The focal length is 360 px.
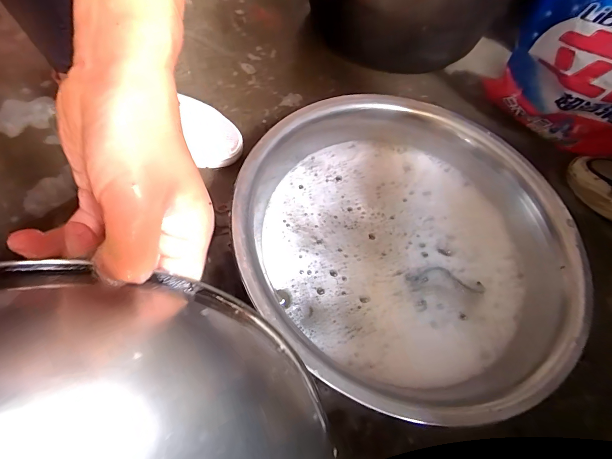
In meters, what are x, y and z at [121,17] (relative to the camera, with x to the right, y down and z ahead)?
(-0.083, -0.096, 0.157)

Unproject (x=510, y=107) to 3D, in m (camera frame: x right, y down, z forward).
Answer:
(0.333, -0.199, 0.600)

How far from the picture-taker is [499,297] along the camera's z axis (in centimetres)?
38.4

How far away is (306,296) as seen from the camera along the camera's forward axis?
0.354m

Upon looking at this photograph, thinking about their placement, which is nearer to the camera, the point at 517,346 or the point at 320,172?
the point at 517,346

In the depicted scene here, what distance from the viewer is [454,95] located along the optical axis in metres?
0.617

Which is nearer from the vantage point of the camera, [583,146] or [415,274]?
[415,274]

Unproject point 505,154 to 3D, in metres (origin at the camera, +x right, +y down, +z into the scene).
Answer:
(0.231, -0.088, 0.426)

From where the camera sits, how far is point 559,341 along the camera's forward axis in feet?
1.061

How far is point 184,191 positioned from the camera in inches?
6.34

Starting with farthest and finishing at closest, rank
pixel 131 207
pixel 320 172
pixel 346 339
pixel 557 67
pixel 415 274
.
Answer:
pixel 557 67 → pixel 320 172 → pixel 415 274 → pixel 346 339 → pixel 131 207

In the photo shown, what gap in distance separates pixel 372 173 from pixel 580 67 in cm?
31.0

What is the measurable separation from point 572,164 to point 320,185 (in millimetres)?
400

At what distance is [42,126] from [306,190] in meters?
0.358

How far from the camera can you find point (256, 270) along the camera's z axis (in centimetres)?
30.3

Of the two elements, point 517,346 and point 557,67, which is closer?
point 517,346

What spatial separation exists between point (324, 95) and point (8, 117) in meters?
0.458

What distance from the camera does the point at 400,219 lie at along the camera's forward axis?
41.6 centimetres

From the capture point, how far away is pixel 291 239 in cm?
37.8

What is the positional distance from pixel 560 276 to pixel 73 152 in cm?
42.0

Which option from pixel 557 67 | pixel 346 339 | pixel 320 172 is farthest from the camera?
pixel 557 67

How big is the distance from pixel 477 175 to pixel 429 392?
10.61 inches

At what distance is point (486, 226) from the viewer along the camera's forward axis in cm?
43.3
